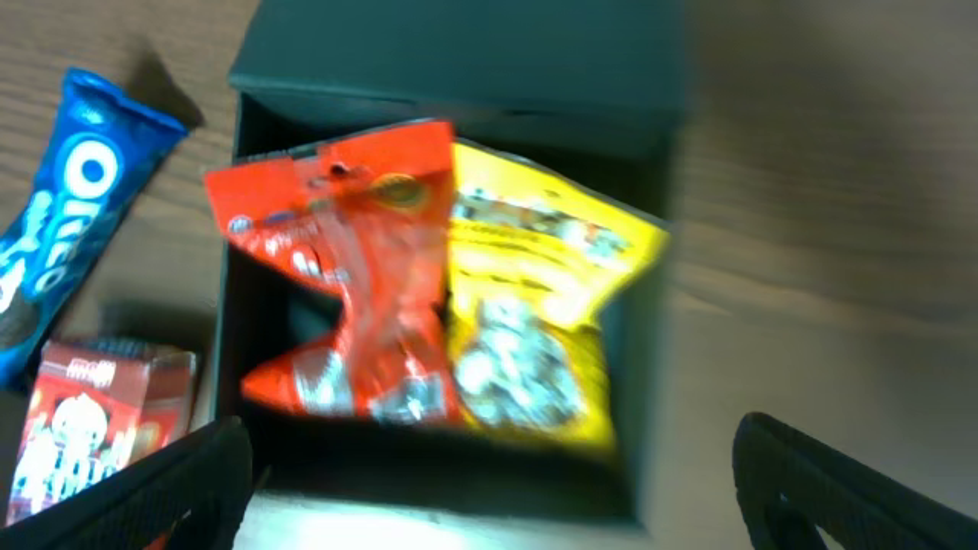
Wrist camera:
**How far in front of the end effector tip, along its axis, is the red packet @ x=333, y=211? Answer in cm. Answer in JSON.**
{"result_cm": 14.5}

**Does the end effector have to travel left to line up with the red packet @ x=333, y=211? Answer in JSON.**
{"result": true}

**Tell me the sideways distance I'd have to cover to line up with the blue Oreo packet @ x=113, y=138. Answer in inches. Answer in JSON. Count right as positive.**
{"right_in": -7.8}

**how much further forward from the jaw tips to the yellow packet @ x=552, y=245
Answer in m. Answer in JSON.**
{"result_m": 0.160}

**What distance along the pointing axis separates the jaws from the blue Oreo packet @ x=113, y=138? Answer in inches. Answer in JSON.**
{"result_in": 7.6}

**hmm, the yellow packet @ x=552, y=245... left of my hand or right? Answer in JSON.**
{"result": "right"}

